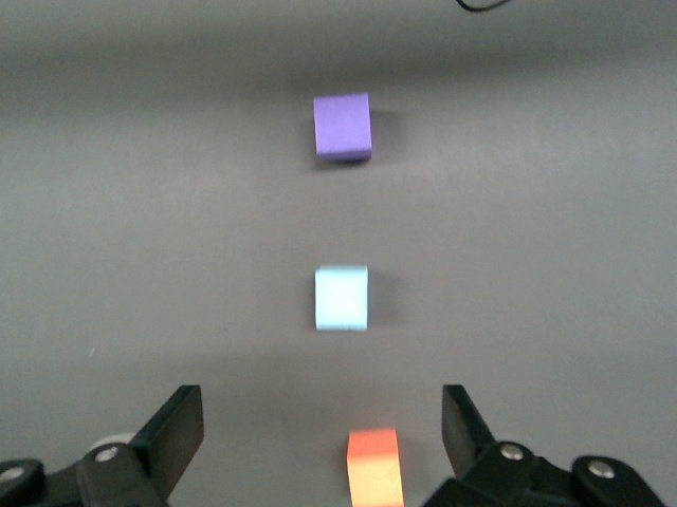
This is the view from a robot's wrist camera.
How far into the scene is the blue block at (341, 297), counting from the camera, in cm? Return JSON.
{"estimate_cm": 48}
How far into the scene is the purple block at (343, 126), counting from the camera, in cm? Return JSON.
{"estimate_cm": 46}
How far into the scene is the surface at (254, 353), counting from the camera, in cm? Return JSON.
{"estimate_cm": 54}
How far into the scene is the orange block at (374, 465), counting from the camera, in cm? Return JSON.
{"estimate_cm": 48}
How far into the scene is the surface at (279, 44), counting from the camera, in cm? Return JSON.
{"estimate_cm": 51}
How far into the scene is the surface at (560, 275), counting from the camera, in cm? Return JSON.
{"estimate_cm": 50}
